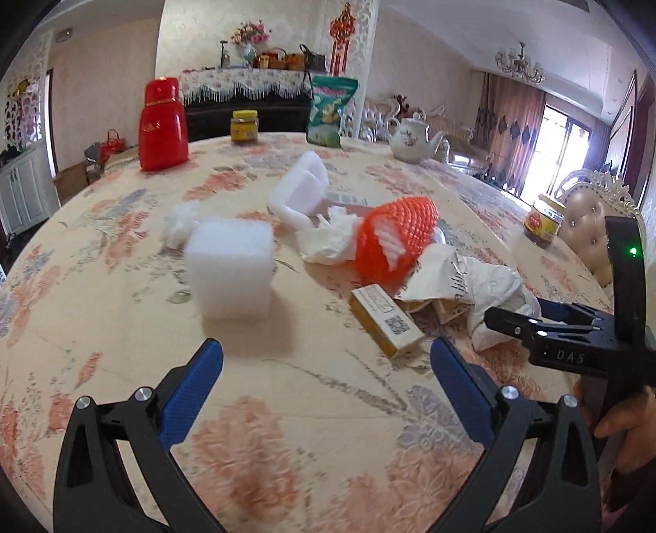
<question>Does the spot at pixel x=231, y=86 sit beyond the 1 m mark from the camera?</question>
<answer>yes</answer>
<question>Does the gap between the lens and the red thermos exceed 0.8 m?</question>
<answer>no</answer>
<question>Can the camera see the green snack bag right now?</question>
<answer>yes</answer>
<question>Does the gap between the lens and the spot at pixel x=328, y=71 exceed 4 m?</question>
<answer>no</answer>
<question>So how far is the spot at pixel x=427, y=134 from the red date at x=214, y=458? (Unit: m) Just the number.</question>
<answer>no red date visible</answer>
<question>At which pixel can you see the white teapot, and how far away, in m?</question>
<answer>x=412, y=137, 0.671 m</answer>
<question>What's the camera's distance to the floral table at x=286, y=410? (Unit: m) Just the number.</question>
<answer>0.143</answer>
